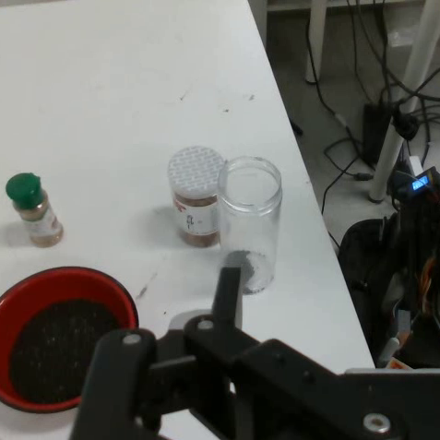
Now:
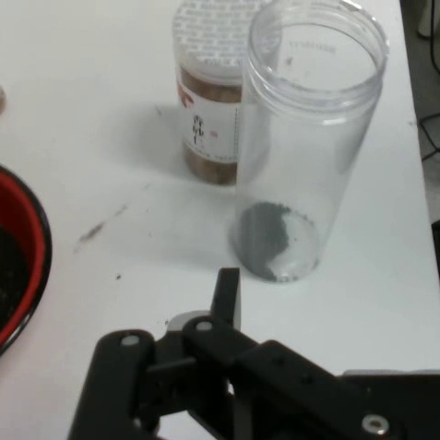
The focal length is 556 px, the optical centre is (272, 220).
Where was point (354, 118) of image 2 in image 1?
[274, 208]
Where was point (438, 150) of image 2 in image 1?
[344, 171]
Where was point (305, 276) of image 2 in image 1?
[268, 286]
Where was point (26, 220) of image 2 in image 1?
[114, 293]
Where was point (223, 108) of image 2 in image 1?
[203, 208]
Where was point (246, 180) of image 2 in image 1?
[226, 244]
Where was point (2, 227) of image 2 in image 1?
[95, 301]
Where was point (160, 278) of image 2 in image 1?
[188, 308]
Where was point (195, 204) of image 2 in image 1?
[194, 261]
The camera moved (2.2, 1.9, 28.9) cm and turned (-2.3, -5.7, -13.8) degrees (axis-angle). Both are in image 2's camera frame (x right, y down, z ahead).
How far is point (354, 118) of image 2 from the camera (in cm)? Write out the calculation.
Same point in image 1: (274, 208)
Lens distortion: small
Without the rotation = (274, 208) rotated by (2.3, 5.7, 13.8) degrees = (335, 193)
Shift in y = 193 − 118 = 75 px
Pixels from centre = 193 − 220 = -27 px
Depth = (focal length × move down − pixels from centre × move ahead) ÷ shift = (556 × 1.9 − (-27) × 28.9) ÷ 75 = (1056.4 − (-780.3)) ÷ 75 = 1836.7 ÷ 75 = 24.5 cm
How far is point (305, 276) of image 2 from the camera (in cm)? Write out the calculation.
Same point in image 1: (268, 286)
Lens distortion: small
Without the rotation = (268, 286) rotated by (2.3, 5.7, 13.8) degrees = (310, 268)
Shift in y = 268 − 276 = -8 px, too small to triangulate
Depth by eye ≈ 38.0 cm
